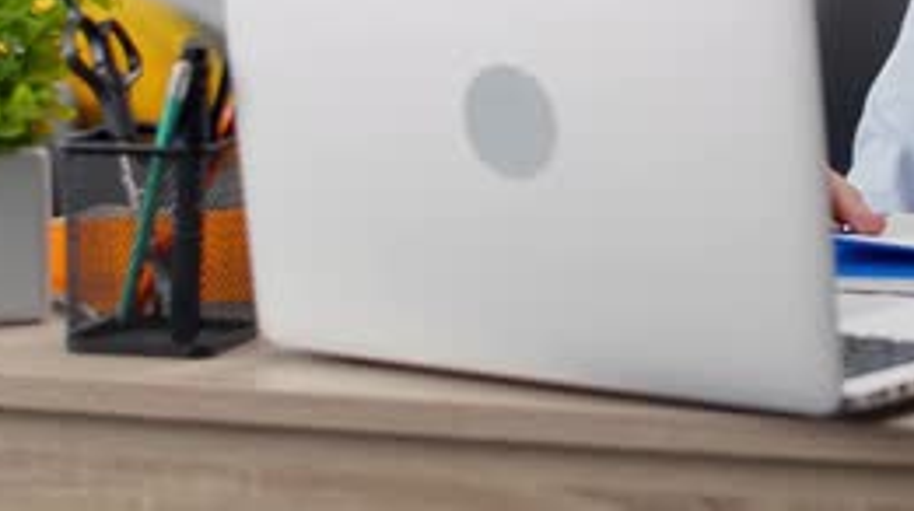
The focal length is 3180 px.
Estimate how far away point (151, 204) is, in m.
1.504
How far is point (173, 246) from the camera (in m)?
1.510
